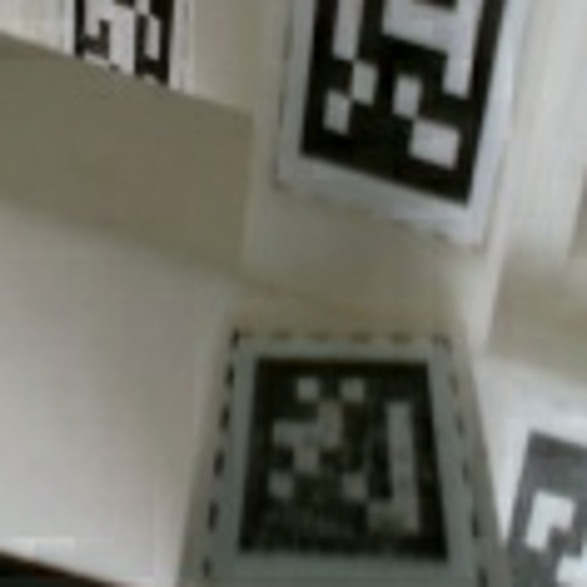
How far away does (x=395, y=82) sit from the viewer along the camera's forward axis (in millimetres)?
81

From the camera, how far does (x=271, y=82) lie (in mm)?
82

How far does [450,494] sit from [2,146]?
0.060 metres

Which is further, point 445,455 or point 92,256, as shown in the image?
point 92,256

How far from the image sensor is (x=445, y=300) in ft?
0.287

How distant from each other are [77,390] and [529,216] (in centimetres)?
5.6

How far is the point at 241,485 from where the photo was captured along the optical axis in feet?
0.226

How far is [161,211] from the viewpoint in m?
0.095

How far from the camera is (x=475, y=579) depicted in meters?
0.064

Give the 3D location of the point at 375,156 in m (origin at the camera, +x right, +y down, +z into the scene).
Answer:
(0.009, -0.008, 0.083)

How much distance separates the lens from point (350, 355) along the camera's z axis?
0.268 ft

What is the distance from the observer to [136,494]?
10.0 cm

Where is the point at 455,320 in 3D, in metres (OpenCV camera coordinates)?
(0.018, 0.002, 0.088)

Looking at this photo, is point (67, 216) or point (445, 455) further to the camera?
point (67, 216)

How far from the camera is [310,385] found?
0.075 metres

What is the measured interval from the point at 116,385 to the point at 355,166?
0.034m

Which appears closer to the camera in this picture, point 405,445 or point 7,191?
point 405,445

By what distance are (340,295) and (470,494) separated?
0.024 metres

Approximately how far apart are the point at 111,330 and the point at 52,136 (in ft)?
0.056

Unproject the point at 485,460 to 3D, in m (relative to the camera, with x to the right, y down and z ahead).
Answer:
(0.017, 0.008, 0.071)
